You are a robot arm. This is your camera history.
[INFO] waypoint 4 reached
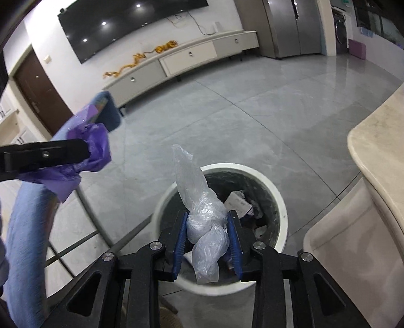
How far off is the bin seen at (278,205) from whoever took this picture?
around 9.3in
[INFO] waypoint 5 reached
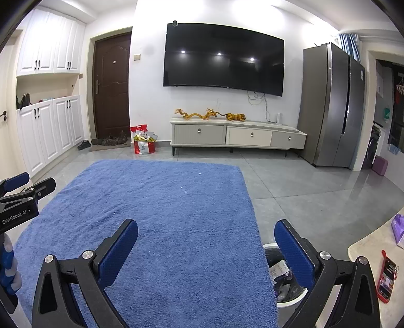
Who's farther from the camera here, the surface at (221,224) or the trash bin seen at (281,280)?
the trash bin seen at (281,280)
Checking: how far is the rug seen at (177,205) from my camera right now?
around 14.6in
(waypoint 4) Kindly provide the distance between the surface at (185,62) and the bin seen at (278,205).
around 66.1in
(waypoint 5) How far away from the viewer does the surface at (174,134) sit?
around 70.5in
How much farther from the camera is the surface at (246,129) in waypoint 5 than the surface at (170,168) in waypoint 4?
41.7in
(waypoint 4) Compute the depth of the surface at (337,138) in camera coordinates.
around 22.2in
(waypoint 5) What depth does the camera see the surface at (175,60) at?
around 64.0in
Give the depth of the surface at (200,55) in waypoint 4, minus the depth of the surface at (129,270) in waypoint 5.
48.2in
